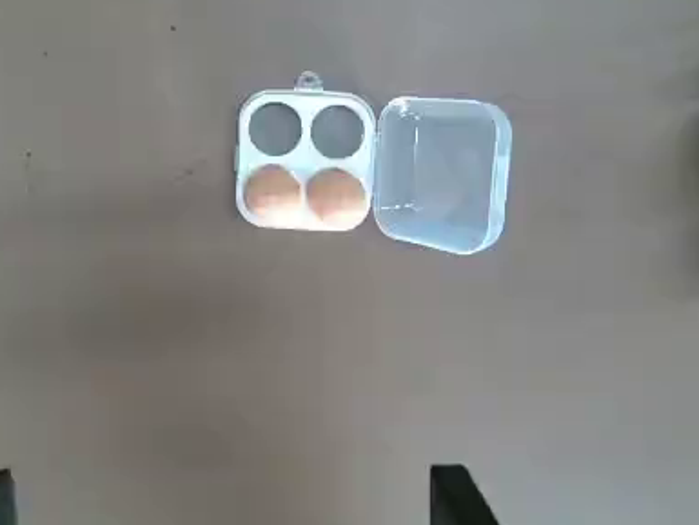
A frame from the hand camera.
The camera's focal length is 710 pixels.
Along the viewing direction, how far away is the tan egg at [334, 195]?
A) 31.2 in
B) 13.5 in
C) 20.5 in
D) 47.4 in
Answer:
C) 20.5 in
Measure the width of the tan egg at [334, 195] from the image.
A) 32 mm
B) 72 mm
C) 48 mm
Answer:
C) 48 mm
